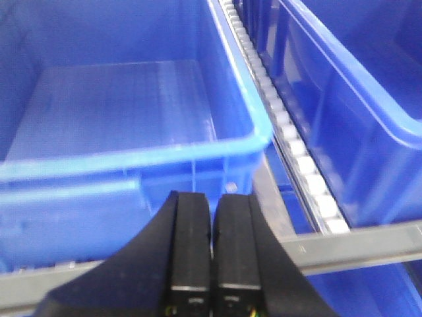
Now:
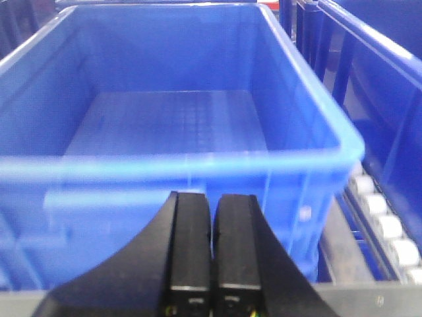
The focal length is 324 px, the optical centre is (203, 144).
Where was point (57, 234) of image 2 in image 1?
[12, 225]
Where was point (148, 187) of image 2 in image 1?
[88, 181]
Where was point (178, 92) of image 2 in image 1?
[127, 64]
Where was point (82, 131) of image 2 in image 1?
[31, 111]
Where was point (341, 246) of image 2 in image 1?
[270, 207]
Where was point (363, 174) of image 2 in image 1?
[297, 137]
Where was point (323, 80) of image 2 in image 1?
[265, 48]
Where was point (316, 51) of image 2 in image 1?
[259, 19]
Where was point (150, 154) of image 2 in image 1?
[101, 132]
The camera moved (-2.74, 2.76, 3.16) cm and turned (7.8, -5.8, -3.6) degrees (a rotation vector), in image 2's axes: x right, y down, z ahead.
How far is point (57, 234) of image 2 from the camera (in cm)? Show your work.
Match in image 1: (12, 225)
Lens distortion: small
With the camera's turn undone = (12, 225) rotated by (-7.8, 5.8, 3.6) degrees = (41, 257)
Disparity in y = 257 − 234 = 23 px
Pixels from centre = 257 − 144 = 113 px
Depth = (focal length × move down − pixels from centre × move ahead) / disparity = (324 × 2.76 − 113 × 3.16) / 23 = (894.24 − 357.08) / 23 = 537.16 / 23 = 23.4 cm
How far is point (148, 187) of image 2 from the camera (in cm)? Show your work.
Match in image 1: (88, 181)
Lens distortion: small
With the camera's turn undone = (88, 181) rotated by (-7.8, 5.8, 3.6) degrees = (118, 219)
Disparity in y = 219 − 187 = 32 px
Pixels from centre = 219 − 144 = 75 px
Depth = (focal length × move down − pixels from centre × move ahead) / disparity = (324 × 2.76 − 75 × 3.16) / 32 = (894.24 − 237) / 32 = 657.24 / 32 = 20.5 cm
